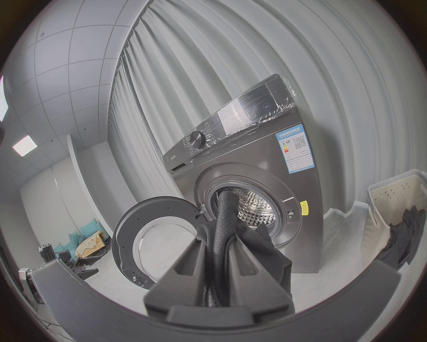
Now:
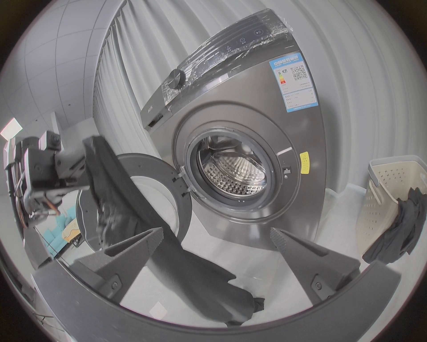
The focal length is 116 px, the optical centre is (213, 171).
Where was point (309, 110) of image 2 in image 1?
[307, 171]
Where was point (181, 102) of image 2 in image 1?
[202, 158]
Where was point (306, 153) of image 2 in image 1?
[305, 201]
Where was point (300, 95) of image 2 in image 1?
[300, 161]
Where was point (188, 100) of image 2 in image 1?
[209, 158]
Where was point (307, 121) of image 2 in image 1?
[305, 179]
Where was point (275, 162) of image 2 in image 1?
[281, 207]
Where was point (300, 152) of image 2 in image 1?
[300, 201]
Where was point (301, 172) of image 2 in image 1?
[302, 214]
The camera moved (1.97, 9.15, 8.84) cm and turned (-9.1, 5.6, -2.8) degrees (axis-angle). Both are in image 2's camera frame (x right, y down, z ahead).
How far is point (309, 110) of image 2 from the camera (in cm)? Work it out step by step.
Match in image 1: (307, 171)
Lens distortion: too large to triangulate
Depth by eye ≈ 17.1 cm
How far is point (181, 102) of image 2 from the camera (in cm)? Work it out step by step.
Match in image 1: (202, 158)
Lens distortion: too large to triangulate
Depth by eye ≈ 30.8 cm
